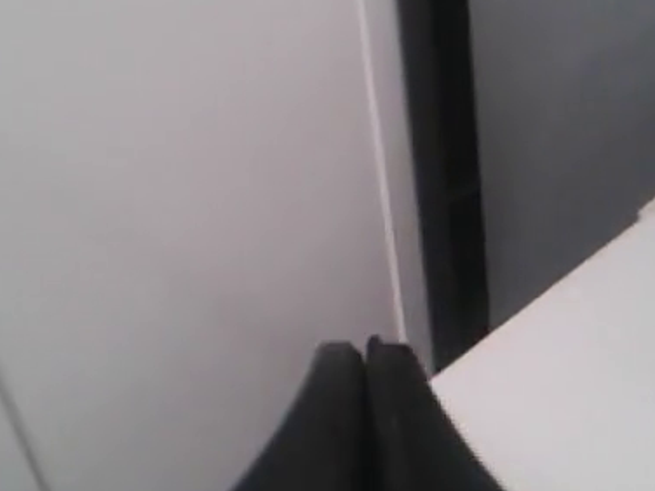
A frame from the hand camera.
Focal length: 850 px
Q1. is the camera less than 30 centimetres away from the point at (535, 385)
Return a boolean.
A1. False

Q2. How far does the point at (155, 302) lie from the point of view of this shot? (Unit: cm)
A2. 91.3 centimetres

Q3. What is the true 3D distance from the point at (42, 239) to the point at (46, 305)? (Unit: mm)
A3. 68 millimetres

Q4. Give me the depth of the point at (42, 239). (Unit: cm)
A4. 80.6 centimetres

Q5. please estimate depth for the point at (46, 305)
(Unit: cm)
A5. 83.3 centimetres

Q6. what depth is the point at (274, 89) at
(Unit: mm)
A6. 916 millimetres

